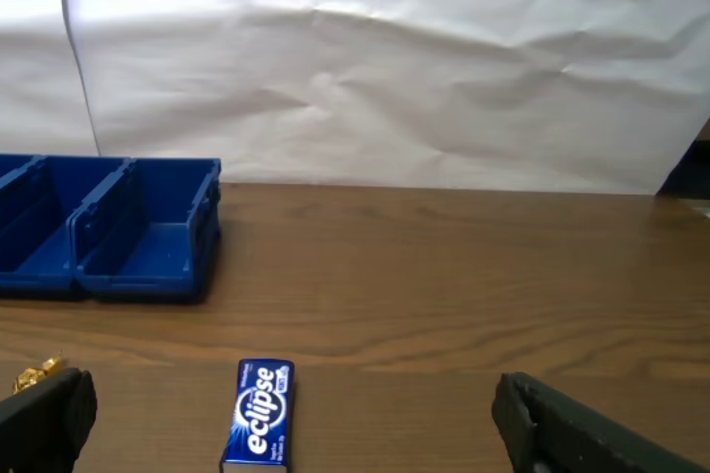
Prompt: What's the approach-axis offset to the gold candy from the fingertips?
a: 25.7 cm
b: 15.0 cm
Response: b

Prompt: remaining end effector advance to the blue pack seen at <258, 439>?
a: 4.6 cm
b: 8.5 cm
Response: b

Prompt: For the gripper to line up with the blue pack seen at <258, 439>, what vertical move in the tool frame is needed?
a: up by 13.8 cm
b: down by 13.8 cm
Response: b

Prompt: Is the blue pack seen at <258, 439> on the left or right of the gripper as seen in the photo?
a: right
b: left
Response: b

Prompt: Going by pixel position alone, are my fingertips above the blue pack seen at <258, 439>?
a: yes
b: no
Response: a

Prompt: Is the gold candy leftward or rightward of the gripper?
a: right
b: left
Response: b

